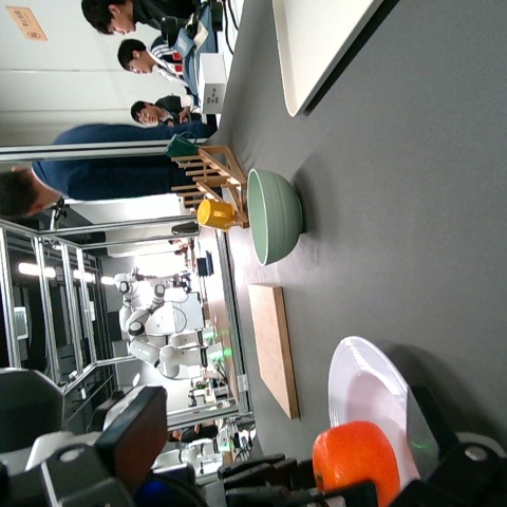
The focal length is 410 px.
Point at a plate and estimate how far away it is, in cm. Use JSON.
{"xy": [367, 386], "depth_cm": 35.6}
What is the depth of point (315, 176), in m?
0.480
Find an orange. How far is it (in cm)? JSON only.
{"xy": [352, 453], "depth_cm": 30.4}
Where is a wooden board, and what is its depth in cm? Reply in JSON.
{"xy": [267, 308], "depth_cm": 81.5}
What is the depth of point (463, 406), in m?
0.259
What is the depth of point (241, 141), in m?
0.955
